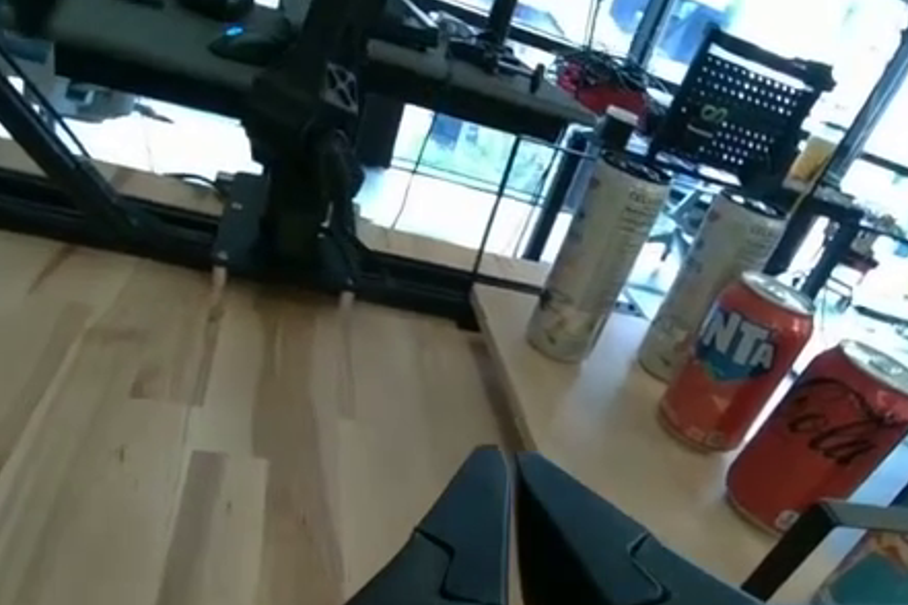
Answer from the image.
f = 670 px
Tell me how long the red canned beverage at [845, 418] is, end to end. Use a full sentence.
In the real world, the longest dimension of the red canned beverage at [845, 418] is about 127 millimeters.

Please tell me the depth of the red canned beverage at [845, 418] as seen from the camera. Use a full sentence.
The red canned beverage at [845, 418] sits 375 millimeters from the camera.

